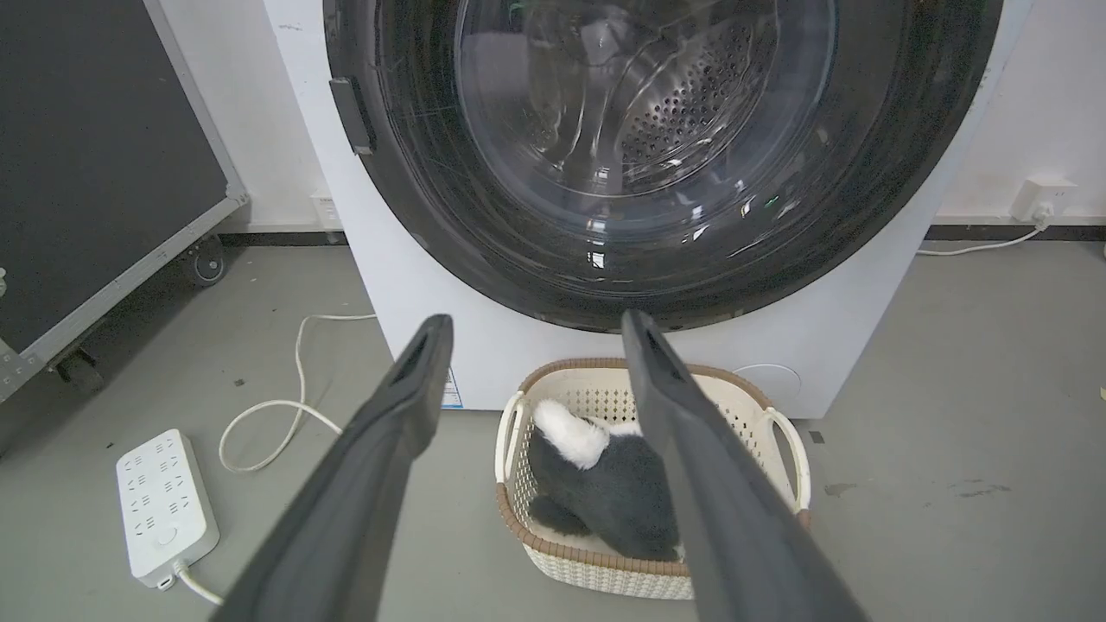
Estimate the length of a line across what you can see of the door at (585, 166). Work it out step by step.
Real span ≈ 46.8 cm
Endpoints: (363, 166), (934, 166)
Span in the image = 934 - 363 = 571 px
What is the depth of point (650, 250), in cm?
41.9
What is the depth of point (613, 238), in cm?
44.1
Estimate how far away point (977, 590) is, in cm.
43.4
